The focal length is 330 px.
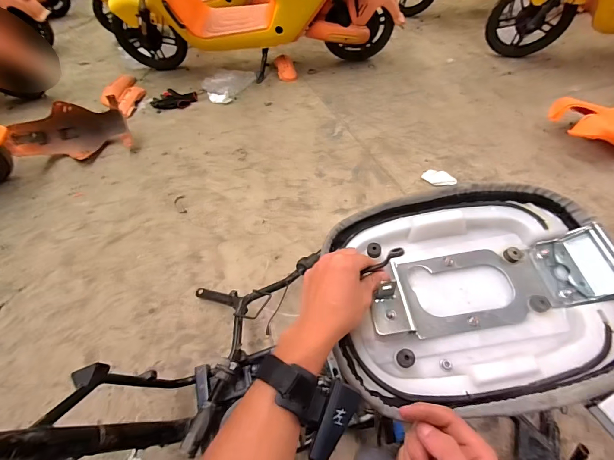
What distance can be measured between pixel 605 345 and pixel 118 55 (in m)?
2.521

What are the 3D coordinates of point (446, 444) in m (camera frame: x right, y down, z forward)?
(0.116, 0.178, 0.278)

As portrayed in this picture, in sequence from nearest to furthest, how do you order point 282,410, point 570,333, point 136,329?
point 282,410 → point 570,333 → point 136,329

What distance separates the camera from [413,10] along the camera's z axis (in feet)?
7.077

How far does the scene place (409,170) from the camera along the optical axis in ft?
4.051

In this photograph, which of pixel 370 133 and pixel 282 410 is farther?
pixel 370 133

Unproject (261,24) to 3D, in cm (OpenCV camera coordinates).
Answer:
(-23.9, -109.4, 168.6)

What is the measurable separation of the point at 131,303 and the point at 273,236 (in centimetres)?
46.2

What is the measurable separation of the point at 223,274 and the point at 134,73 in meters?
1.527

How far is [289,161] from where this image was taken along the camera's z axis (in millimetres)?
1313

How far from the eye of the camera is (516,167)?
1209 millimetres

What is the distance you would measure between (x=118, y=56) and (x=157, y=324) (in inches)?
73.60

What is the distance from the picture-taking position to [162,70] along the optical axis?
75.06 inches

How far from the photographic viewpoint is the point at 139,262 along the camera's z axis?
1046mm

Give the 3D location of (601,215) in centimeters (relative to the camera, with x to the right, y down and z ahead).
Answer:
(97.0, -4.9, 107.1)

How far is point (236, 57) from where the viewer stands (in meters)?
1.975

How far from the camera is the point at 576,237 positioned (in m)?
0.417

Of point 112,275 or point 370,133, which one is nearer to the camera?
point 112,275

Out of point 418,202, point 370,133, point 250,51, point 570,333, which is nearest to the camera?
point 570,333

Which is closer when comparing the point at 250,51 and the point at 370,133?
the point at 370,133

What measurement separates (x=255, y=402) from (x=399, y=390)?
175 millimetres

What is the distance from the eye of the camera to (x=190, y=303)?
3.061ft

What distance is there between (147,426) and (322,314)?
49.9 cm
